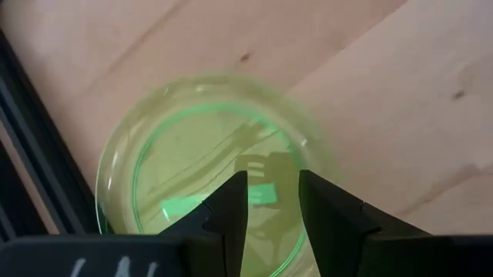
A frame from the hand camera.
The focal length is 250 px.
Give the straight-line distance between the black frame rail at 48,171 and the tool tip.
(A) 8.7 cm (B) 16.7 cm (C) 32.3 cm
B
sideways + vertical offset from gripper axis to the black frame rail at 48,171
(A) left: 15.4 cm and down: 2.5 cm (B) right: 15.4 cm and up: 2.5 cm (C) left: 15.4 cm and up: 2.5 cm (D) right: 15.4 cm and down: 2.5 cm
A
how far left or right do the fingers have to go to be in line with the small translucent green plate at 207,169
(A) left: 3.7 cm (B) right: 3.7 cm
A
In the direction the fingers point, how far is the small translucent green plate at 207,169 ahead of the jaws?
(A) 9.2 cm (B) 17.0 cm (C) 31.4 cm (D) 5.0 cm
D
